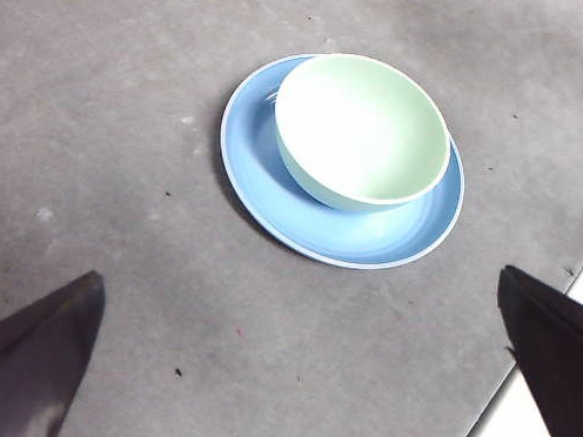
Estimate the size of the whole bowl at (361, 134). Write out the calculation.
Physical size ≈ 13.4 cm
Edges: (277, 132), (447, 132)
Size in the image = 447 - 277 = 170 px
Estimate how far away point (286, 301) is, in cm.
36.6
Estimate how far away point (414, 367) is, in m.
0.36
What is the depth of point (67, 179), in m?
0.37
